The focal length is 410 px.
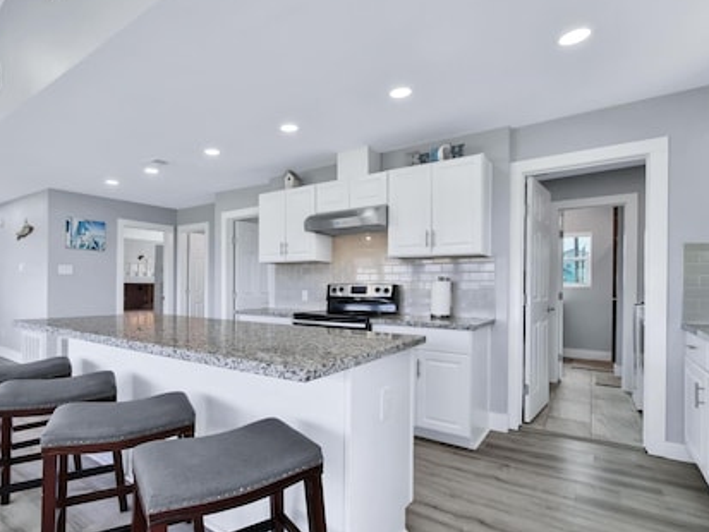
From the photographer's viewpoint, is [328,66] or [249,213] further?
[249,213]

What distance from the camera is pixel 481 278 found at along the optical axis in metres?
3.37

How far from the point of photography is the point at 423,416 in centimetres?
292

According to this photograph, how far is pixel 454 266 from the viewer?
3.49 metres

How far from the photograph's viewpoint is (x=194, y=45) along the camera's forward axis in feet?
6.34

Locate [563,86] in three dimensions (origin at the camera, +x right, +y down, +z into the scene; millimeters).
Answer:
(1216, -1059, 2697)

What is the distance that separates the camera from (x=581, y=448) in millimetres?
2916

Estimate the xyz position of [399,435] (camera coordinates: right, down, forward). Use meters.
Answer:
(0.17, 0.70, 1.70)

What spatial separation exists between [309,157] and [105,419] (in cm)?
301

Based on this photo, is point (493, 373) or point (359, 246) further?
point (359, 246)

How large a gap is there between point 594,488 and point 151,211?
18.9ft

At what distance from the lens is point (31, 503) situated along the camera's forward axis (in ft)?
5.92

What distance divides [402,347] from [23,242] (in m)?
5.63

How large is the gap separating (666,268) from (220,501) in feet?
10.0

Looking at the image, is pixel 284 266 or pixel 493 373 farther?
pixel 284 266

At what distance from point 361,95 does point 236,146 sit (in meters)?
1.32

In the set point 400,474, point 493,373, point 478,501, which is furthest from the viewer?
point 493,373

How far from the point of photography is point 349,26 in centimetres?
192

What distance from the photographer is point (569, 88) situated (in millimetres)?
2727

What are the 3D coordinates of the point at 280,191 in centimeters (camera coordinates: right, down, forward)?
(-77, -74, 409)

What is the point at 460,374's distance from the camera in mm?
2806

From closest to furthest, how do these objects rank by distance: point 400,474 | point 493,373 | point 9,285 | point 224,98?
1. point 400,474
2. point 224,98
3. point 493,373
4. point 9,285

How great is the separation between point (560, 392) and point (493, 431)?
160 centimetres
